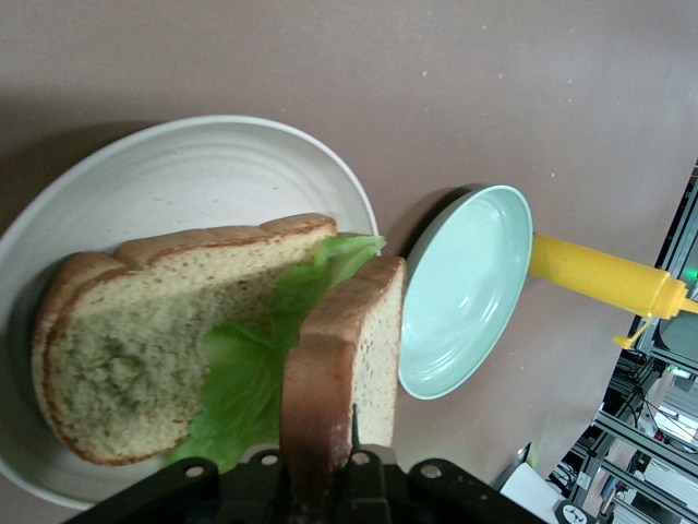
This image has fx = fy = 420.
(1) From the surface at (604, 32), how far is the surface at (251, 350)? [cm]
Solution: 49.4
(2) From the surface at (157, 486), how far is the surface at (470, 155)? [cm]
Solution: 32.4
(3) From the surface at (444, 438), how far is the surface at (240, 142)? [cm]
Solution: 45.6
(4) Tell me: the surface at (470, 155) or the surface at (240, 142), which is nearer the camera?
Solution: surface at (240, 142)
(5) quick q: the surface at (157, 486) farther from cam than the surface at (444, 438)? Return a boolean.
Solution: false
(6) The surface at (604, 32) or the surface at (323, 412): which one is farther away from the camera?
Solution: surface at (604, 32)
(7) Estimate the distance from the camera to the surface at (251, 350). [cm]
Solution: 21.7
